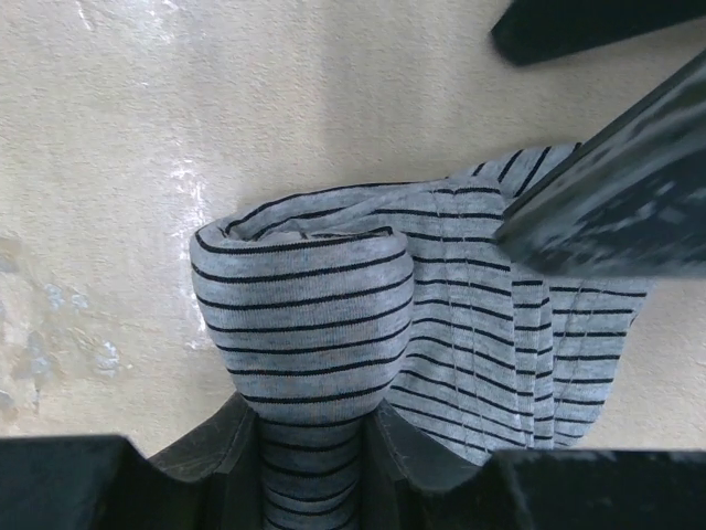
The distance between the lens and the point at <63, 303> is 14.6 centimeters.
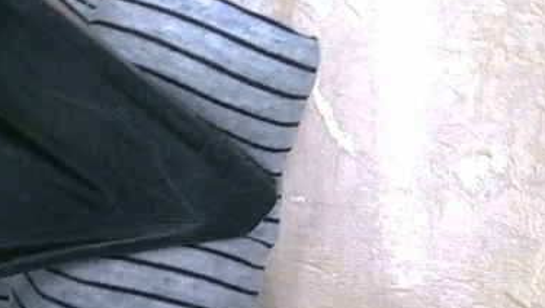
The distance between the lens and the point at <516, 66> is 18.3 centimeters.
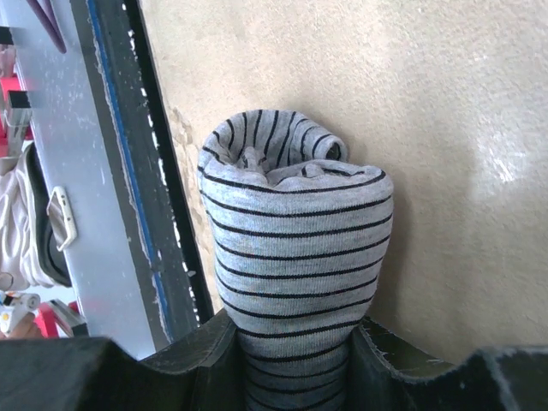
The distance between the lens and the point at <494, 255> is 9.7 centimeters.
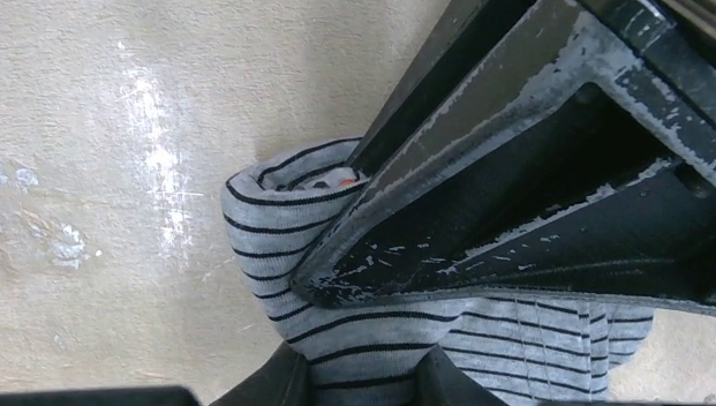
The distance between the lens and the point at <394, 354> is 11.3 centimeters.
